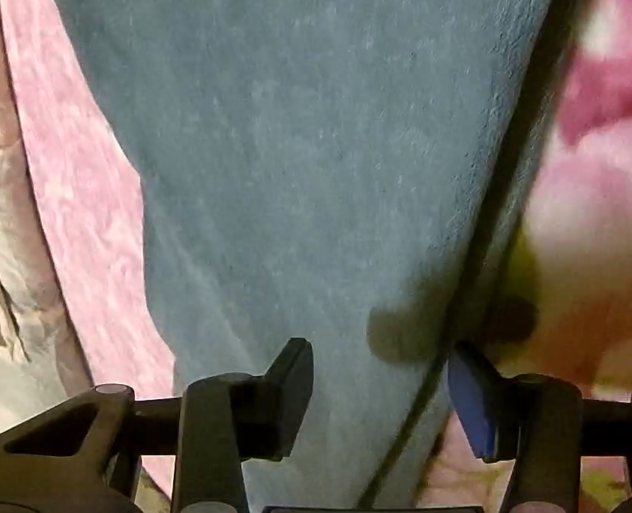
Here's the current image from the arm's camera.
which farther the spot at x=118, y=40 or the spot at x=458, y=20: spot at x=118, y=40
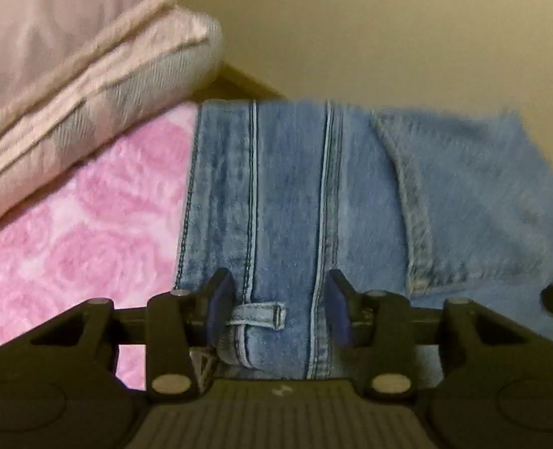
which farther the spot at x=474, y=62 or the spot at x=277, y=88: spot at x=277, y=88
